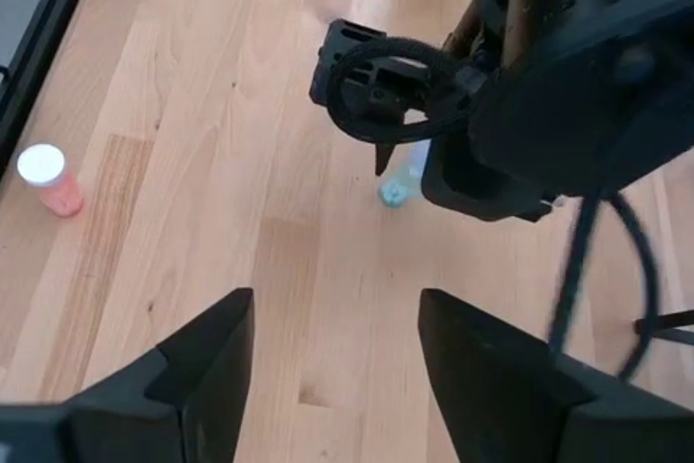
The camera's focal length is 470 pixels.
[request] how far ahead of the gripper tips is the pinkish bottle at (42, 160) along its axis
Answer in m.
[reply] approximately 0.183 m
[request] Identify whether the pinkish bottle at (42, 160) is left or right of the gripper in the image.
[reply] left
